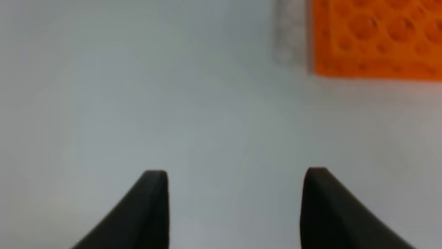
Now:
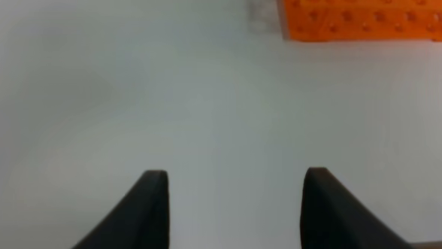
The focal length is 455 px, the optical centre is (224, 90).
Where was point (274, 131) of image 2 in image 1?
[289, 178]
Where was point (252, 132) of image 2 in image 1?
[266, 179]
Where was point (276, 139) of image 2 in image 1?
[289, 188]
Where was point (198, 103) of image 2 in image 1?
[215, 142]
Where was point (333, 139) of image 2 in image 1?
hidden
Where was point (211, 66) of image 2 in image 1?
[232, 101]
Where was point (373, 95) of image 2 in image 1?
[393, 144]
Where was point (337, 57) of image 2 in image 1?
[362, 98]
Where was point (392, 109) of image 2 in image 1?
[410, 161]
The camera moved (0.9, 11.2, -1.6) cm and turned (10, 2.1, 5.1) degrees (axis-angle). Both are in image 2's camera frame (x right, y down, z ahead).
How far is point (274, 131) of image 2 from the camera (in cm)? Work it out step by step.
Same point in image 1: (289, 178)
Lens distortion: small
Without the rotation = (289, 178) rotated by (-10, -2.1, -5.1) degrees = (286, 258)
Parallax in y = 258 − 131 = 127 px
Pixels from centre = 258 − 90 = 168 px
Depth = (focal length × move down − pixels from centre × move ahead) ÷ parallax = (455 × 11.2 − 168 × (-1.6)) ÷ 127 = (5096 − (-268.8)) ÷ 127 = 5364.8 ÷ 127 = 42.2 cm
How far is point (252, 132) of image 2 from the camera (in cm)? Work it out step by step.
Same point in image 1: (266, 179)
Lens distortion: small
Without the rotation = (266, 179) rotated by (-10, -2.1, -5.1) degrees = (263, 261)
Parallax in y = 261 − 132 = 129 px
Pixels from centre = 261 − 90 = 171 px
Depth = (focal length × move down − pixels from centre × move ahead) ÷ parallax = (455 × 11.2 − 171 × (-1.6)) ÷ 129 = (5096 − (-273.6)) ÷ 129 = 5369.6 ÷ 129 = 41.6 cm
